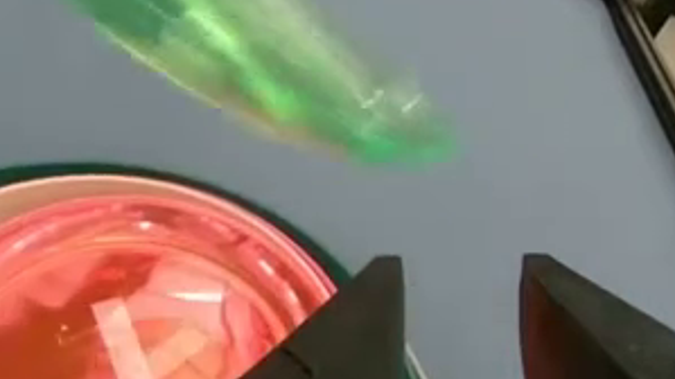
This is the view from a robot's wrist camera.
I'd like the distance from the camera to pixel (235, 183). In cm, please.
~39.1 centimeters
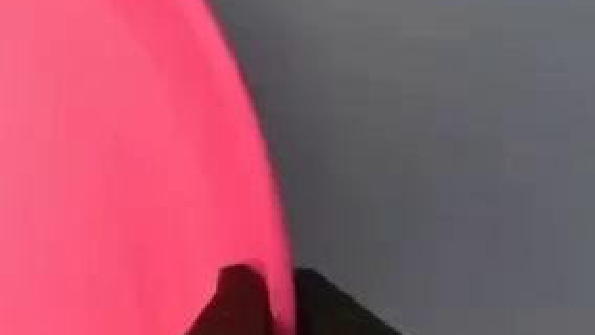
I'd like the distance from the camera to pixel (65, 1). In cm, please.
~10.9 centimeters
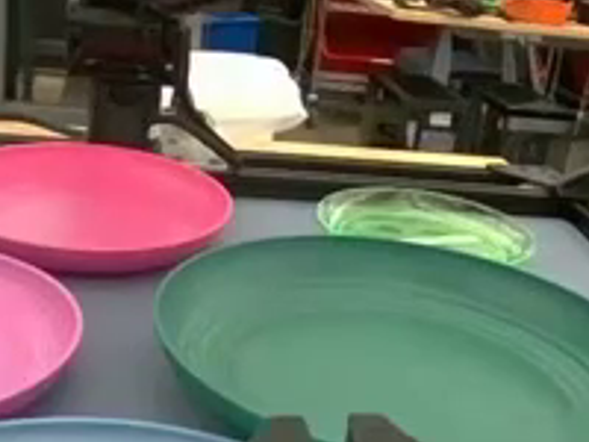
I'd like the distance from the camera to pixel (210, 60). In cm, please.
~241.6 centimeters
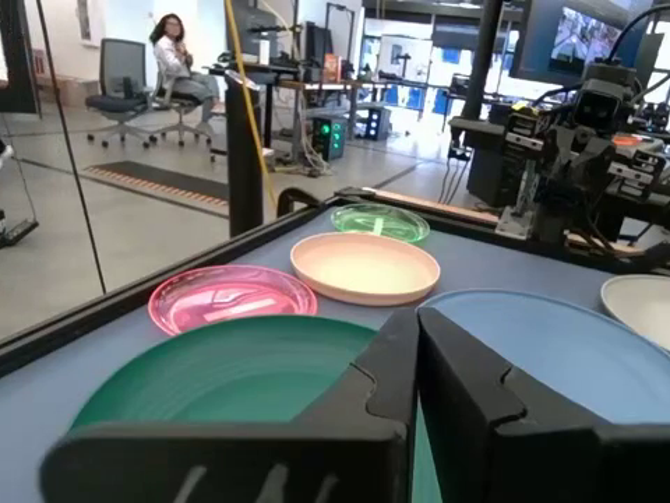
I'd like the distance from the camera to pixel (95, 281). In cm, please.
~225.0 centimeters
